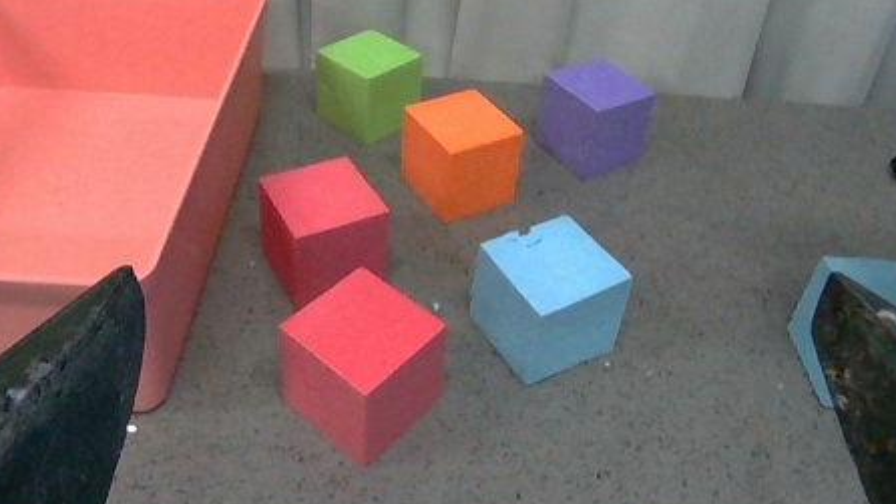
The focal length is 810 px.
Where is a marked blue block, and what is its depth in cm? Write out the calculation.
Pixel: (549, 290)
Edge pixels: (479, 325), (620, 265)
Apparent size = √((620 - 479)² + (325 - 265)²) = 153 px
Actual size ≈ 8.7 cm
Distance = focal length · actual size / apparent size = 810 · 8.7 / 153 = 46.1 cm
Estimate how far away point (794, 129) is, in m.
0.689
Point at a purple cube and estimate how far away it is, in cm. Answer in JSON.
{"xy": [593, 109], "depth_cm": 57.4}
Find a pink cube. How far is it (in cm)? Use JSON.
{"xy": [362, 352], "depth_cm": 37.7}
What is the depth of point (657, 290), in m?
0.511
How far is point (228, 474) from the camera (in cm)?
38.4
